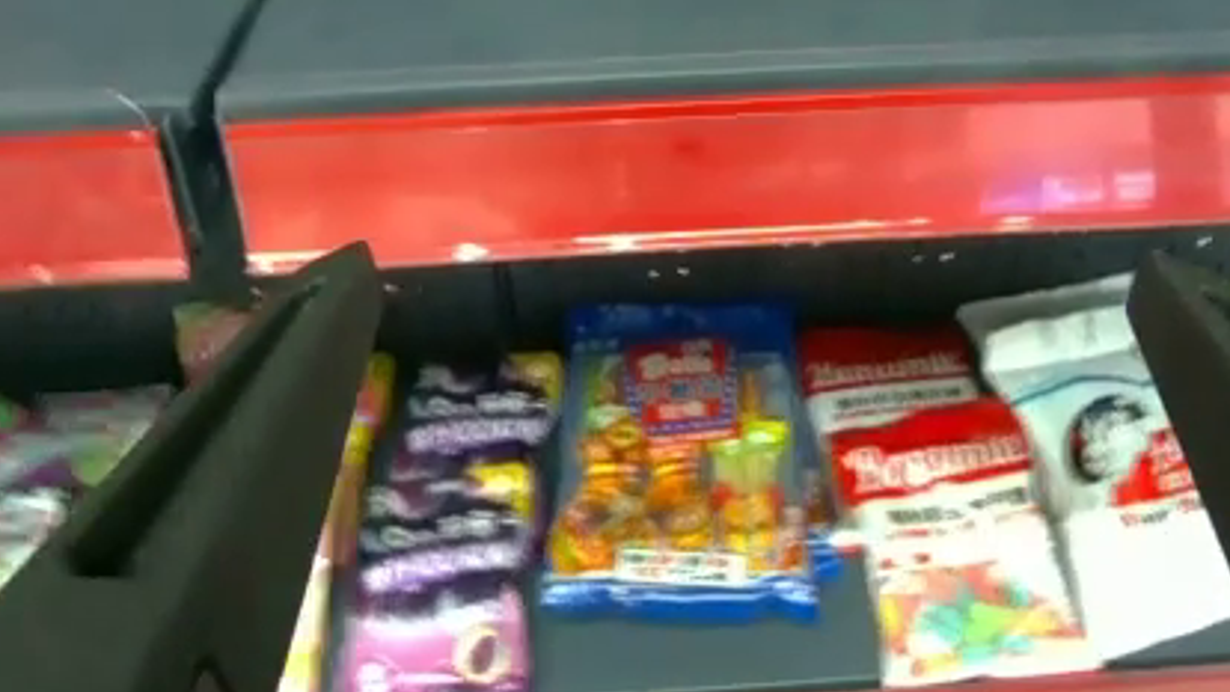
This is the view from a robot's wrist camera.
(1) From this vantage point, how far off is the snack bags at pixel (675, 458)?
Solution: 0.612 metres, roughly.
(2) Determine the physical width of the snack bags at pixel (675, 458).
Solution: Maybe 0.162 metres.
